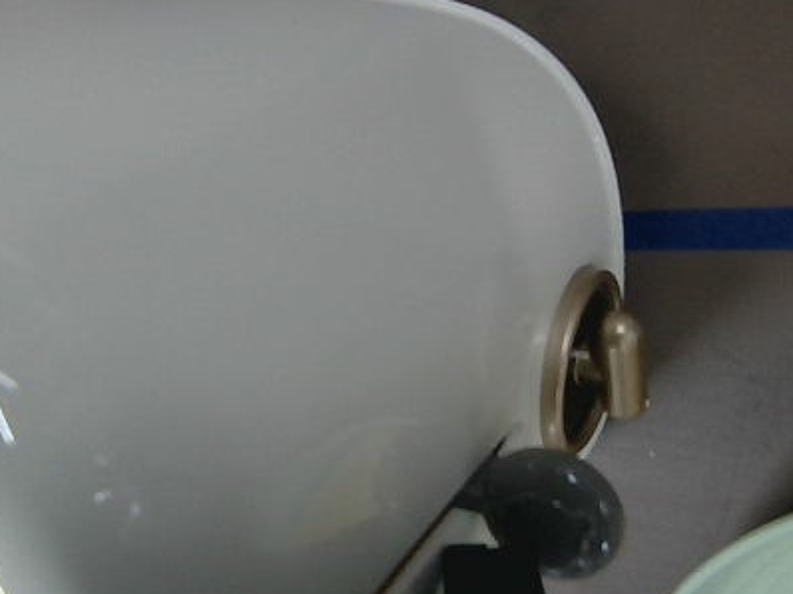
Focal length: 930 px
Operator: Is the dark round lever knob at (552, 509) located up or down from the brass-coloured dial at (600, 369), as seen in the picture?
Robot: Down
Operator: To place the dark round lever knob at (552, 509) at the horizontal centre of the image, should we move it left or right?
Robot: Left
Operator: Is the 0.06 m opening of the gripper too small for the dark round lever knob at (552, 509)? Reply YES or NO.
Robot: NO
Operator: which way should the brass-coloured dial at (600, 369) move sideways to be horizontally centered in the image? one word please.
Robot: Left
